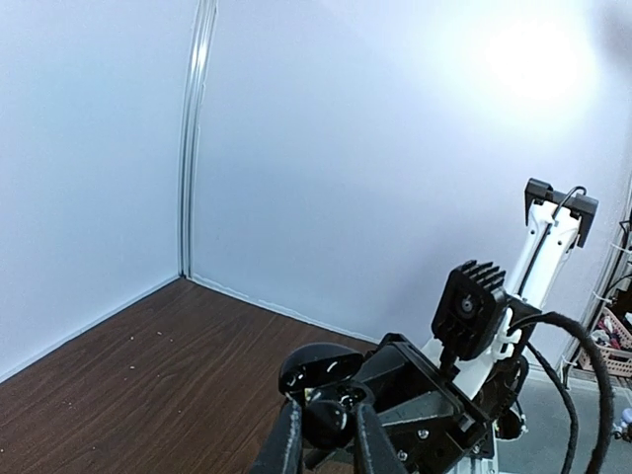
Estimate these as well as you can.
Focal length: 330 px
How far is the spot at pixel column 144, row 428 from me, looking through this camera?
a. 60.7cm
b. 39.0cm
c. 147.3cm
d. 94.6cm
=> b
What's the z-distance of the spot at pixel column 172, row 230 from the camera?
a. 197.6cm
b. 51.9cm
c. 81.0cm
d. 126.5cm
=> c
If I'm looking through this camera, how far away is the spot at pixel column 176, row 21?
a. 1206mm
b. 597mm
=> b
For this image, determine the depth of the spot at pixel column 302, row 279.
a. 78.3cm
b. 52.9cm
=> a
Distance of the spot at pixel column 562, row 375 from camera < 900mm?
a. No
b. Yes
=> b
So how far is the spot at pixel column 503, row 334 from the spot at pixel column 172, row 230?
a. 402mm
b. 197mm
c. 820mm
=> c
